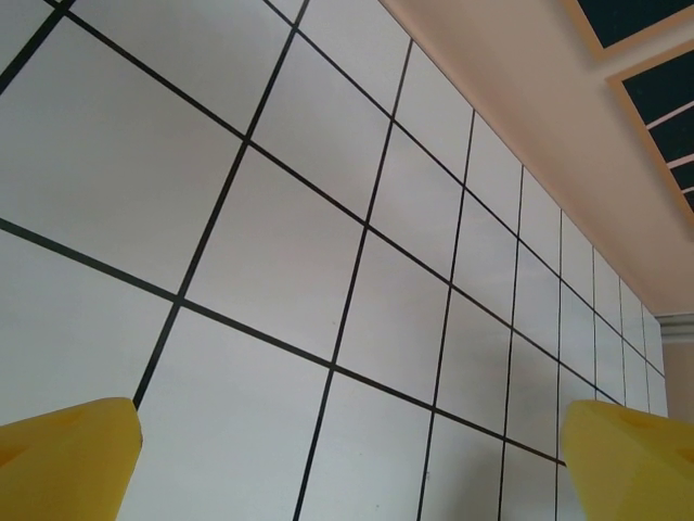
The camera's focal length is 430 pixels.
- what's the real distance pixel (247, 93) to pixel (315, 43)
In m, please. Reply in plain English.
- 0.079 m or so.
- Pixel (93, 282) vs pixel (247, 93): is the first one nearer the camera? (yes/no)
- Yes
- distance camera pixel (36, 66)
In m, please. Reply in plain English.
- I'd say 0.182 m.
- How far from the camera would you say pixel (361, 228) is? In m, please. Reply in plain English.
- Pixel (361, 228) sits about 0.296 m away.
